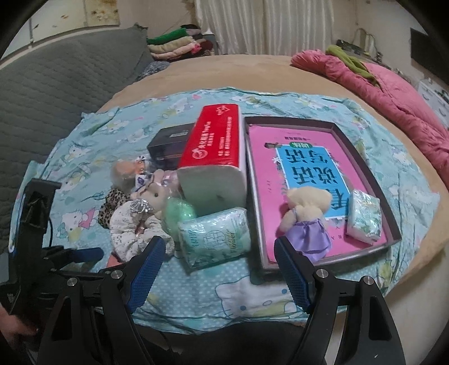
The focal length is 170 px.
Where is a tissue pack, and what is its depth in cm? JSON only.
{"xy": [217, 237], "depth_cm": 17.6}
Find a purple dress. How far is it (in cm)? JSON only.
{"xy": [309, 237], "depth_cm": 16.6}
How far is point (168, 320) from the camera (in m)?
0.170
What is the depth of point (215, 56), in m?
1.278
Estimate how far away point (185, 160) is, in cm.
19.1
